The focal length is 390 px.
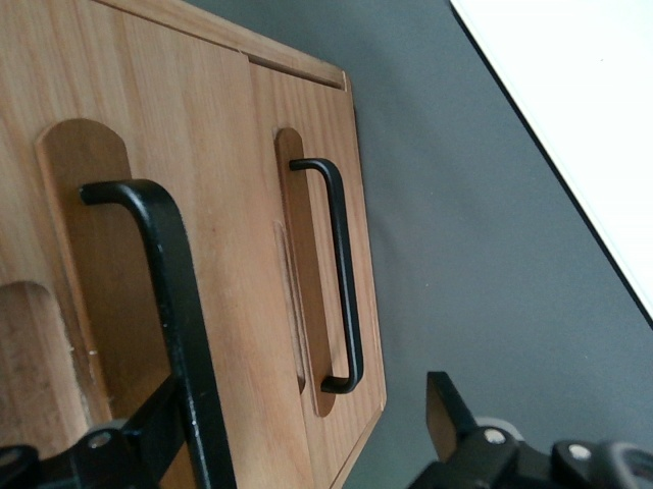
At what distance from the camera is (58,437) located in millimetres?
132

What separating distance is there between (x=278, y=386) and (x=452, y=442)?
154mm

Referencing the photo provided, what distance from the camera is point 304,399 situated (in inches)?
10.65

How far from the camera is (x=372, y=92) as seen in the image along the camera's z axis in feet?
1.186

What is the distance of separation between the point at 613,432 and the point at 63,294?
418mm

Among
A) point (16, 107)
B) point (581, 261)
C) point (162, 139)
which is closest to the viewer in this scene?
point (16, 107)

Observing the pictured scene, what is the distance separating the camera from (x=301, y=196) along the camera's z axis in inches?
10.72

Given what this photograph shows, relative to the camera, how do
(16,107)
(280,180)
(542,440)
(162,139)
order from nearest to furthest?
1. (16,107)
2. (162,139)
3. (280,180)
4. (542,440)

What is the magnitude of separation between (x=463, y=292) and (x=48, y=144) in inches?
13.13

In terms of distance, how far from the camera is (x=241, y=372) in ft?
0.686

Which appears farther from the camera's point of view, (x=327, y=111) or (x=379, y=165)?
(x=379, y=165)

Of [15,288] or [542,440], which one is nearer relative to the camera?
[15,288]

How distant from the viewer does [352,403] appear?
1.130 ft

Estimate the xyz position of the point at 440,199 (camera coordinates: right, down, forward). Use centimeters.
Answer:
(9.9, -4.2, 35.7)

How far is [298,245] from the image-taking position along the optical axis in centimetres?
26.7

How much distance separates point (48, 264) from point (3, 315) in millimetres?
19

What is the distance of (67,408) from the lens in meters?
0.133

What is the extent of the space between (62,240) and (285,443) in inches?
7.22

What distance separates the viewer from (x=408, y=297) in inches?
15.49

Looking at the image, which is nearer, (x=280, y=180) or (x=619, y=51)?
(x=280, y=180)

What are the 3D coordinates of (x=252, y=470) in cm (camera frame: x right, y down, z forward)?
(-4.3, 12.4, 21.3)

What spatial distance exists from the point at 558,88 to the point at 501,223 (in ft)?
0.370

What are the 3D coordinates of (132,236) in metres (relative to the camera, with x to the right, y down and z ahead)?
(-0.074, -0.003, 0.146)
